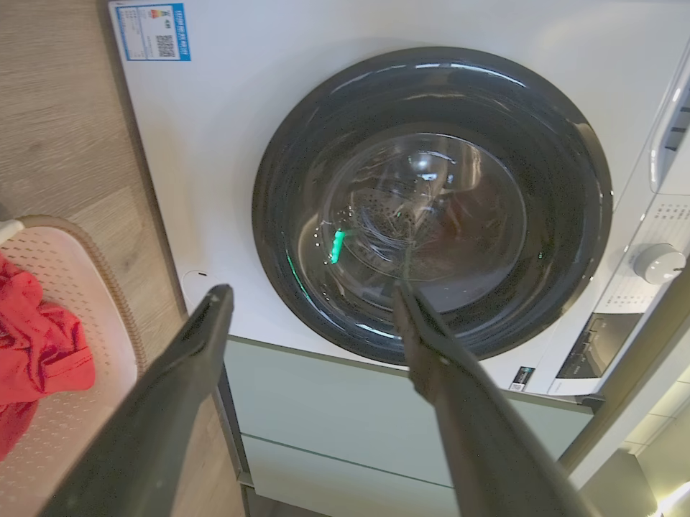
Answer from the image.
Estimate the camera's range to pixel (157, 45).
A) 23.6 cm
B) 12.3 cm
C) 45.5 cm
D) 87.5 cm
C
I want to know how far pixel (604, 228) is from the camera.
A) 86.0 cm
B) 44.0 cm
B
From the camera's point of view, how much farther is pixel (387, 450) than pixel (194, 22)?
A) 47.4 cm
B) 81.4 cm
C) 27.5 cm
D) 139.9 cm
A
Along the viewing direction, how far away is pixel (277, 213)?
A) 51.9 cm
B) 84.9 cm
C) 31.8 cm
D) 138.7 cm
A
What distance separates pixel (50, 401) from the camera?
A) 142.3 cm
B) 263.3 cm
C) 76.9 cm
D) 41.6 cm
D
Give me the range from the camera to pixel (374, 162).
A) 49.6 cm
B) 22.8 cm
A
